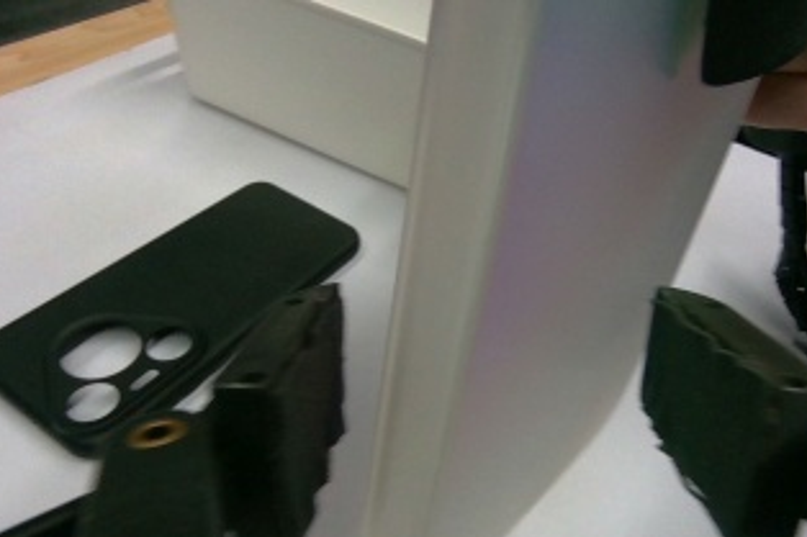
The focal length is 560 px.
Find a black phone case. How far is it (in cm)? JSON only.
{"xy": [260, 247], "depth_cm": 27.9}
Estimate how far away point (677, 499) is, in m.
0.231
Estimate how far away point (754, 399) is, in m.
0.073
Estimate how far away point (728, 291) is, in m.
0.330
